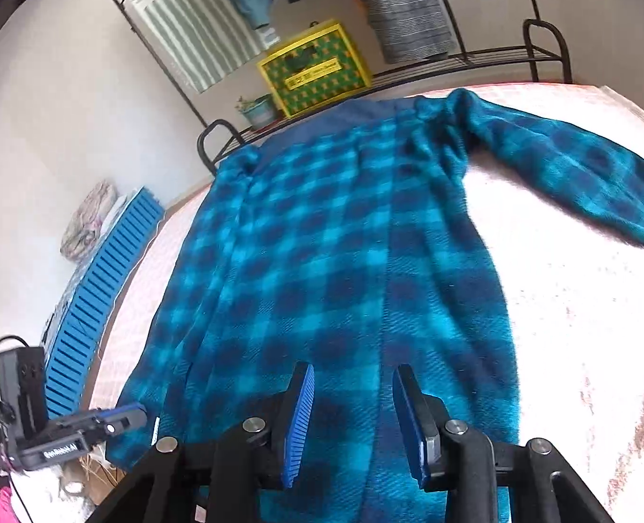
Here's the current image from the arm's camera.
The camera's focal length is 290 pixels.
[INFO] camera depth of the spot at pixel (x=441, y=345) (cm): 16
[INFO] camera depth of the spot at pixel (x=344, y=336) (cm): 20
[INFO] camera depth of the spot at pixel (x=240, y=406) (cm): 20
